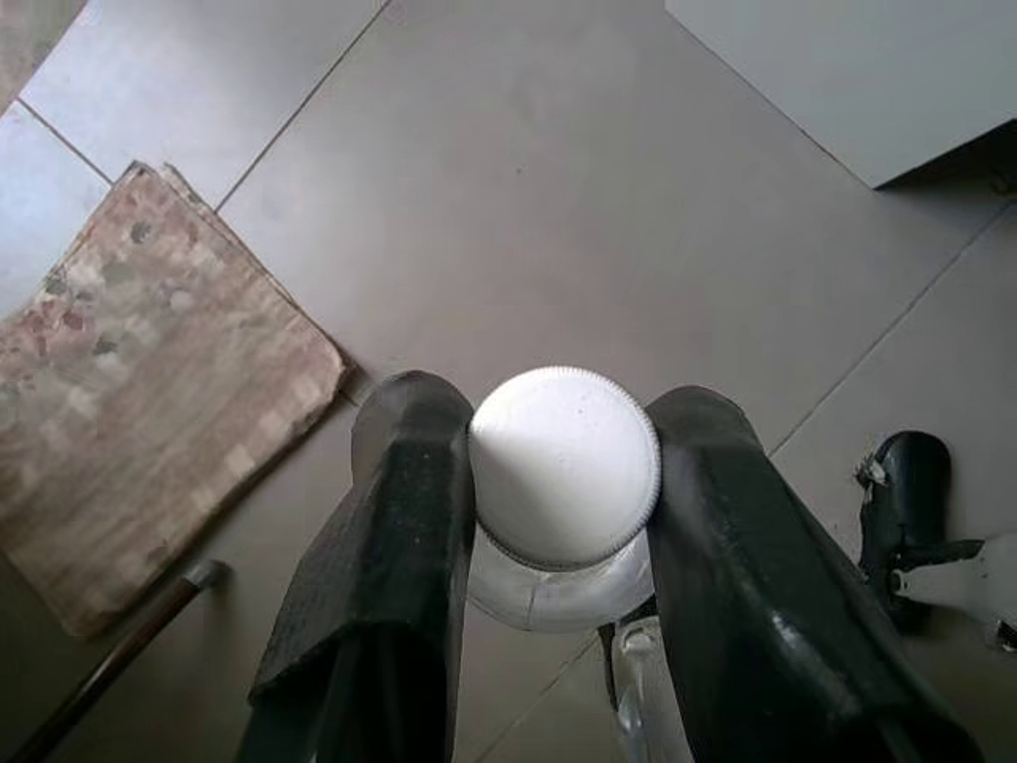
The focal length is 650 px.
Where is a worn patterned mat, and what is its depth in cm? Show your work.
Pixel: (143, 398)
Edge pixels: (27, 306), (222, 504)
Apparent span = sqrt((222 - 27)^2 + (504 - 306)^2) = 278 px
Physical span: about 29.7 cm
Distance = focal length * physical span / apparent span = 650 * 29.7 / 278 = 69.4 cm
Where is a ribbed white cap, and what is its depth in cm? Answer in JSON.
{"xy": [563, 463], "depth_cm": 8.4}
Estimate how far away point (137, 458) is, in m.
0.679
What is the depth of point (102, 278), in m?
0.676
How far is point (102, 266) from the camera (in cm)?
67.5
